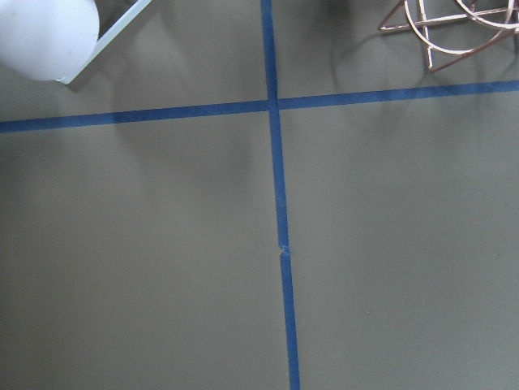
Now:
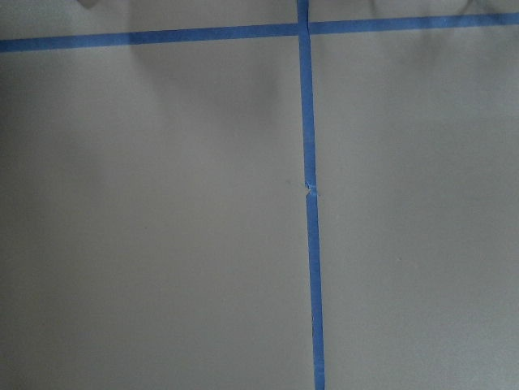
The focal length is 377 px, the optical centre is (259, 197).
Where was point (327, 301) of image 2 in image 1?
[303, 352]
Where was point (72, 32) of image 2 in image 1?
[62, 113]
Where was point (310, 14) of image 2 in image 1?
[279, 91]
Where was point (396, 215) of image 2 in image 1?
[364, 271]
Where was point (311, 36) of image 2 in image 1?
[280, 111]
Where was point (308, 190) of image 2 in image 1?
[282, 250]
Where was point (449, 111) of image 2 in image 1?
[410, 175]
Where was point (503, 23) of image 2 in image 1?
[457, 93]
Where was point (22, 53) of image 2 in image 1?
[16, 133]
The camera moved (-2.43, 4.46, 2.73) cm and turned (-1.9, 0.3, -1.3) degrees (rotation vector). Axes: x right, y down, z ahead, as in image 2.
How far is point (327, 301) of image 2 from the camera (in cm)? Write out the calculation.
In image 1: (303, 352)
Lens distortion: small
With the camera's turn undone = (303, 352) rotated by (1.9, -0.3, 1.3) degrees = (297, 338)
Disparity in y = 338 - 301 = 37 px
Pixels from centre = 338 - 197 = 141 px
Depth = (focal length * move down - pixels from centre * move ahead) / disparity = (377 * 4.46 - 141 * 2.73) / 37 = (1681.42 - 384.93) / 37 = 1296.49 / 37 = 35.0 cm
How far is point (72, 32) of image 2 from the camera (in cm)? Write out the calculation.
In image 1: (62, 113)
Lens distortion: small
With the camera's turn undone = (62, 113) rotated by (1.9, -0.3, 1.3) degrees = (60, 95)
Disparity in y = 95 - 32 = 63 px
Pixels from centre = 95 - 197 = -102 px
Depth = (focal length * move down - pixels from centre * move ahead) / disparity = (377 * 4.46 - (-102) * 2.73) / 63 = (1681.42 - (-278.46)) / 63 = 1959.88 / 63 = 31.1 cm
